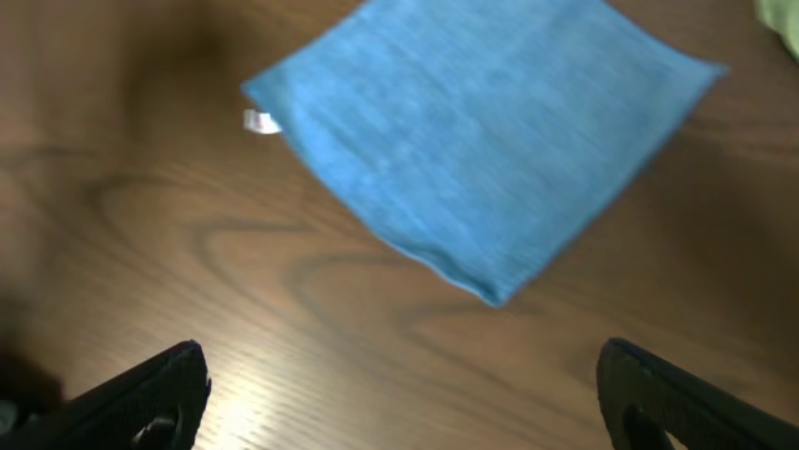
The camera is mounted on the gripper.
(1) Find the white tag in the image. Is the blue cloth at (x=476, y=113) to the right or left of it?
Options: left | right
Solution: right
(2) Will moving the gripper forward by 10 centimeters overshoot the white tag at the fingertips?
Options: Yes | No
Solution: No
(3) Moving the gripper 18 centimeters ahead, are its fingertips carried past the blue cloth at (x=476, y=113)?
Options: No | Yes
Solution: No
